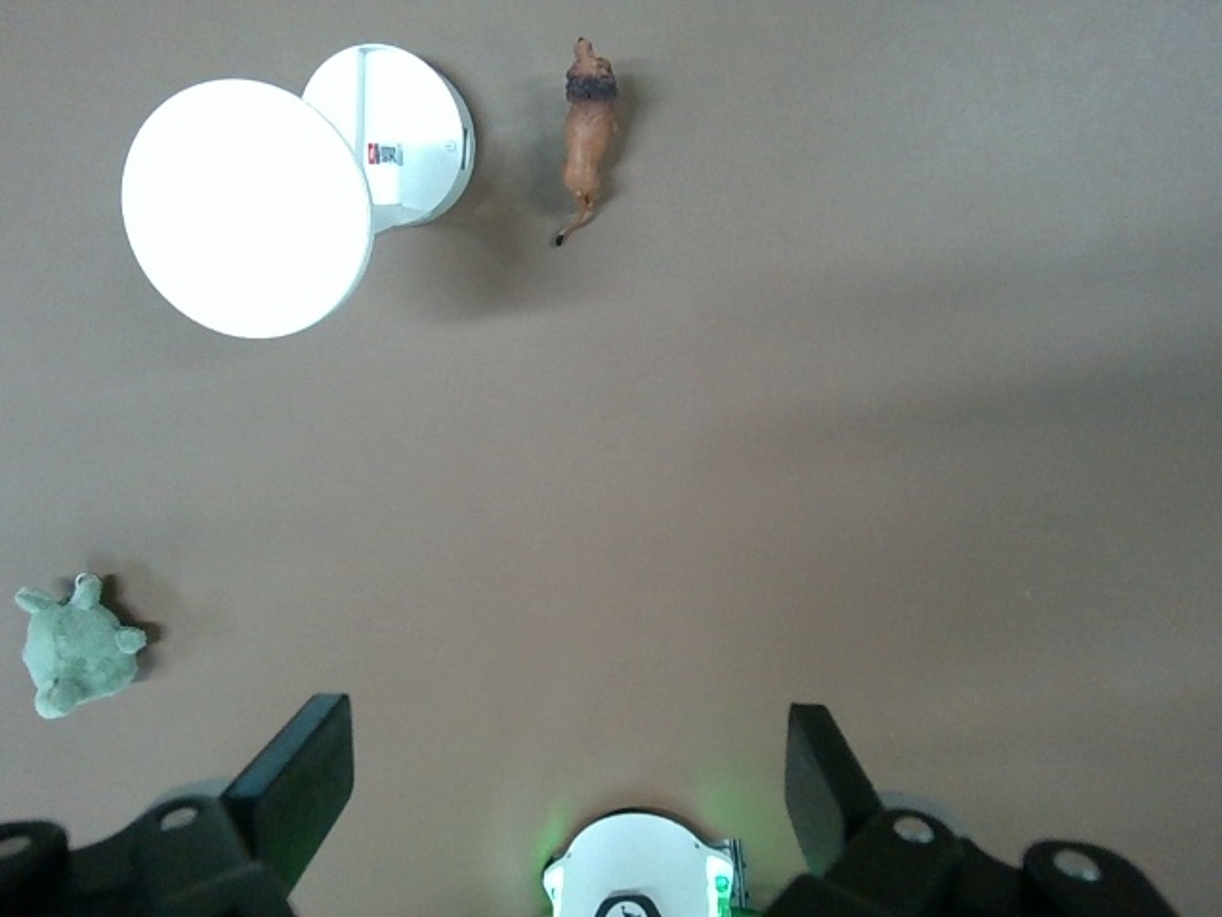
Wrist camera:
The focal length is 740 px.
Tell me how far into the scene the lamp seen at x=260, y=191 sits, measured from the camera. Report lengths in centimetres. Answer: 34.7 cm.
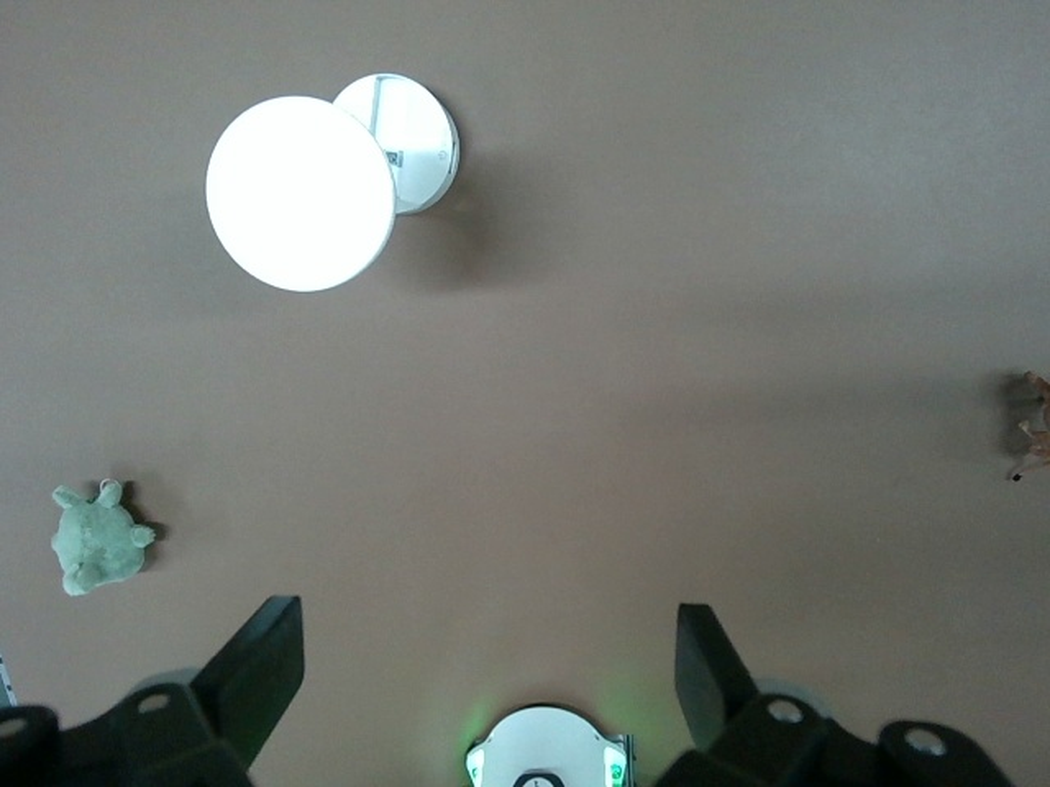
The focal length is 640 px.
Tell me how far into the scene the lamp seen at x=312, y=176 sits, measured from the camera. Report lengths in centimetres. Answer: 39.2 cm.
